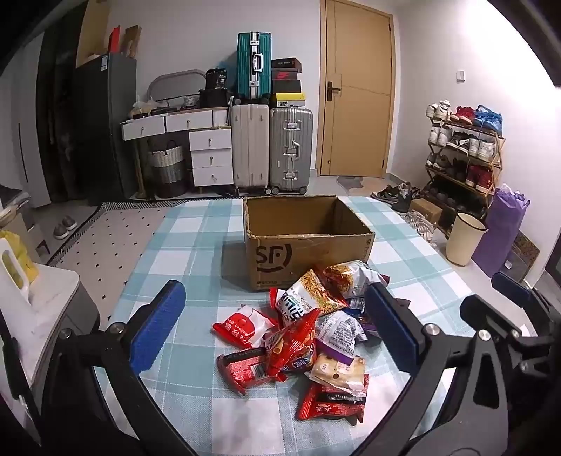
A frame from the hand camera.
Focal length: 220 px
Where along the depth axis is the point at (176, 108), counting from the camera? (Unit: centimetres) Round it.
Answer:
151cm
Which lies at a shorter distance from the camera: the point at (236, 135) or the point at (290, 338)?
Answer:
the point at (290, 338)
Quick one: depth of the point at (425, 104)? (Unit: centimetres) Round it.
Answer:
157cm
